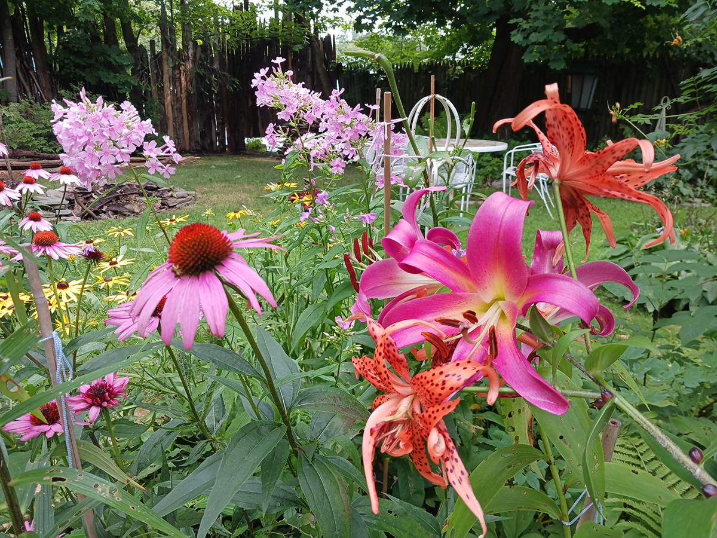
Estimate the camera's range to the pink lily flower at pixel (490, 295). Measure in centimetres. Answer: 41.7
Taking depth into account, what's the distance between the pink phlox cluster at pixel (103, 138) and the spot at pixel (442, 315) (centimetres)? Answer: 65.8
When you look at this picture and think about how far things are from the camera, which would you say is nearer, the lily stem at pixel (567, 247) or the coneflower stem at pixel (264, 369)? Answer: lily stem
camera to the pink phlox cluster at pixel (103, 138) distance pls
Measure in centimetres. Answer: 87.1
